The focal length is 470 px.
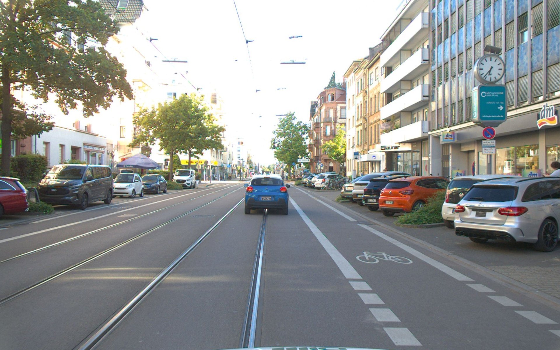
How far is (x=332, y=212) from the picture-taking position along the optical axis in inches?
770

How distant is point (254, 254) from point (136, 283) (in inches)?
114

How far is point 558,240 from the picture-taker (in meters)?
10.8

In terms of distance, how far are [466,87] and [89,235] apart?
25252 mm

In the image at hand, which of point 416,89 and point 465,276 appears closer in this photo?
point 465,276

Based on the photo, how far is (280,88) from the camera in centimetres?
2501

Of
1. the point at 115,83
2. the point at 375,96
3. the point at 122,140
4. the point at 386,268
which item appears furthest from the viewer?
the point at 375,96

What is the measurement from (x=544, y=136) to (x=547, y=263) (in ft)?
54.9

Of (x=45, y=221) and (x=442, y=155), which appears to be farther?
(x=442, y=155)

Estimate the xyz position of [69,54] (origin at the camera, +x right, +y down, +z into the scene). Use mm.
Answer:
(-7302, -3793, 15987)

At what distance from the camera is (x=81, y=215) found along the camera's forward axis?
59.6 feet

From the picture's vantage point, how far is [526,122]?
2198cm

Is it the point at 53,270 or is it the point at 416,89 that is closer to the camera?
the point at 53,270

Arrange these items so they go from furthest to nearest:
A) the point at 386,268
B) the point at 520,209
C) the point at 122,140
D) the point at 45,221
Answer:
the point at 122,140 > the point at 45,221 > the point at 520,209 > the point at 386,268

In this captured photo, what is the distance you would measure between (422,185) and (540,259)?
8284mm

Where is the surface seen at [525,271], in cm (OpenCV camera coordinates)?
(392, 154, 766)

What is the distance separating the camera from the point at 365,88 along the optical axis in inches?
2440

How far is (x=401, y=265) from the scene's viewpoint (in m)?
8.19

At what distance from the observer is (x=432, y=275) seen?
7402 mm

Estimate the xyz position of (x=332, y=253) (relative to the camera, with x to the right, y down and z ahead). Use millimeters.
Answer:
(931, 1513, 9224)

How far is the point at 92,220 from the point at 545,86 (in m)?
19.9

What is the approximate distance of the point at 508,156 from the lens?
98.9ft

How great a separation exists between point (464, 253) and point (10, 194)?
14.6 m
